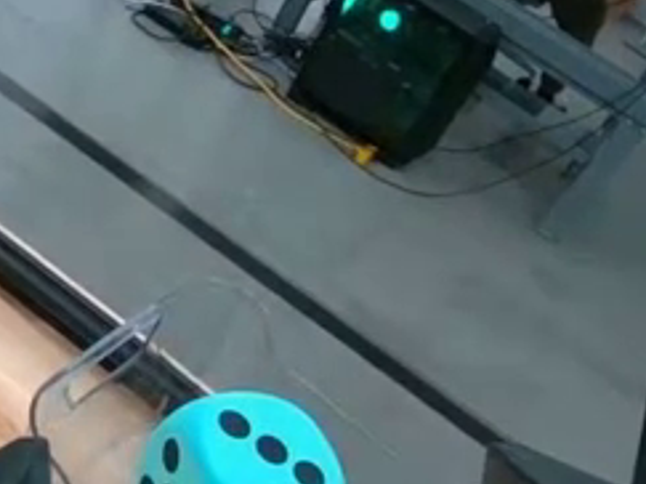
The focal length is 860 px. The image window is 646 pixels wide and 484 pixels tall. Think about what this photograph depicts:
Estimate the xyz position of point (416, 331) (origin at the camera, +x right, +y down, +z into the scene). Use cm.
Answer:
(23.7, 24.0, 234.6)

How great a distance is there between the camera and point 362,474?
0.53 metres

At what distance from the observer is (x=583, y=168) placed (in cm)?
312.4

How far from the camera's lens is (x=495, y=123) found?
3.54 meters

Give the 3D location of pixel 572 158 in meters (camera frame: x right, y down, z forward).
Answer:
(0.941, -0.311, 3.568)

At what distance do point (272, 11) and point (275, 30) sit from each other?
0.28 metres

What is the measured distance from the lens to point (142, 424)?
1.616 feet

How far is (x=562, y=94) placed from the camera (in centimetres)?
359.5

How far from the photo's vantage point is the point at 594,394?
2528mm

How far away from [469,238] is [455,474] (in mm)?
1068

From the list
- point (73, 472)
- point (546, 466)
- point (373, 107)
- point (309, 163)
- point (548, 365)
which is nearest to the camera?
point (546, 466)

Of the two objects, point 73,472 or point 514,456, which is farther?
point 73,472

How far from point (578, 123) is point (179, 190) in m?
1.86

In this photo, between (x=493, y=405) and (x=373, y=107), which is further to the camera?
(x=373, y=107)

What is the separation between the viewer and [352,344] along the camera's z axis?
2.17 m

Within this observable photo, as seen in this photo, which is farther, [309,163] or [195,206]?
[309,163]

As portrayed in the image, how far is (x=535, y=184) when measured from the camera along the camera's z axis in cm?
349.3

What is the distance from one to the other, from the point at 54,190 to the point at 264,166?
0.75m

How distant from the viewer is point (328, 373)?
2026mm

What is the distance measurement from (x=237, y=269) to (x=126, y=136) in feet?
1.76

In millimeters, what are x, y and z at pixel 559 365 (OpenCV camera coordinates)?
(660, 358, 2568)

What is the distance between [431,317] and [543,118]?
4.721ft

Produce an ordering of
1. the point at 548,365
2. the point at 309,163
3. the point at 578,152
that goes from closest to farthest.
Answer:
the point at 548,365 → the point at 309,163 → the point at 578,152
